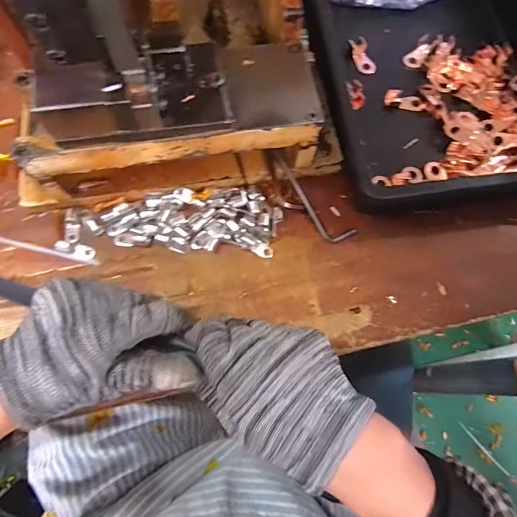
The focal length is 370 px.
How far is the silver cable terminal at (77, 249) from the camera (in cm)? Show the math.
Opposite edges: (56, 242), (95, 256)
Actual size ≈ 3.9 cm
Apparent size = √((95 − 56)² + (256 − 242)²) = 41 px
Depth = focal length × actual size ÷ apparent size = 370 × 3.9 ÷ 41 = 35.2 cm
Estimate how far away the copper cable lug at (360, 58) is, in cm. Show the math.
Opposite edges: (353, 39), (368, 75)
Actual size ≈ 4.3 cm
Apparent size = √((368 − 353)² + (75 − 39)²) = 39 px
Depth = focal length × actual size ÷ apparent size = 370 × 4.3 ÷ 39 = 40.8 cm
